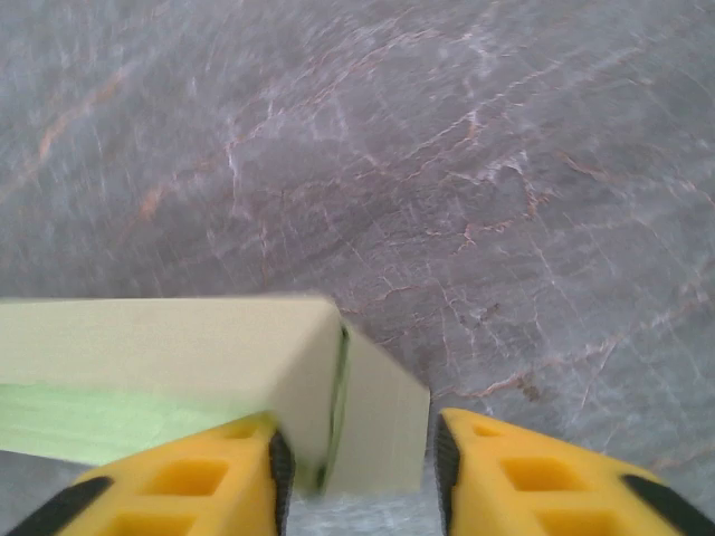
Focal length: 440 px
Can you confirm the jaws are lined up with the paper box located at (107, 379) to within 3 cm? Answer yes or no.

no

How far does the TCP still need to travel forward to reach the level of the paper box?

About 2.4 cm.

